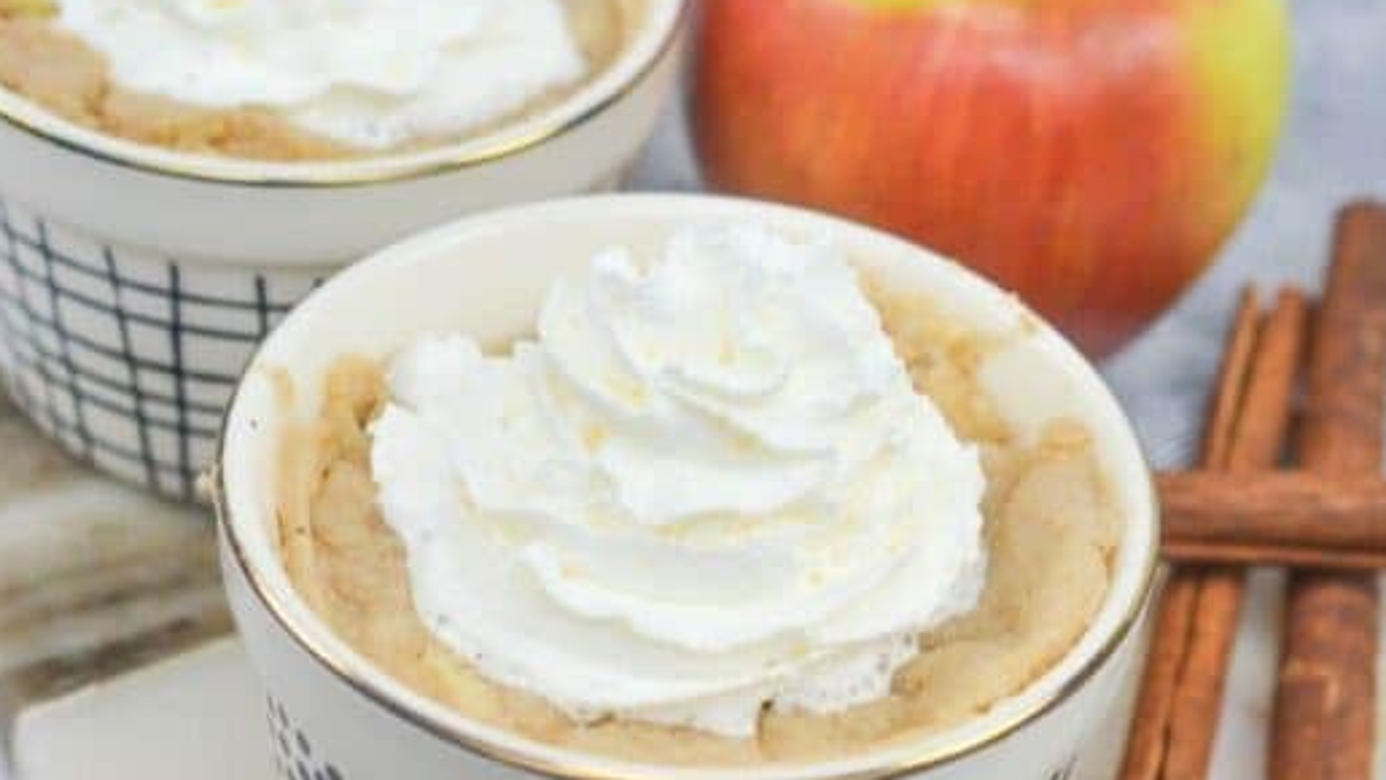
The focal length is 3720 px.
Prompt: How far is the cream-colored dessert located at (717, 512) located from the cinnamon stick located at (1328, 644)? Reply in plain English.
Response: The real-world distance between the cream-colored dessert located at (717, 512) and the cinnamon stick located at (1328, 644) is approximately 3.5in.

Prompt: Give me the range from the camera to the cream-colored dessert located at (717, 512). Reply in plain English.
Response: The cream-colored dessert located at (717, 512) sits 12.9in from the camera.

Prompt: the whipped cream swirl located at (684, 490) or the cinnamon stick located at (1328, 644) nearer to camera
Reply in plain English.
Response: Of the whipped cream swirl located at (684, 490) and the cinnamon stick located at (1328, 644), the camera is closer to the whipped cream swirl.

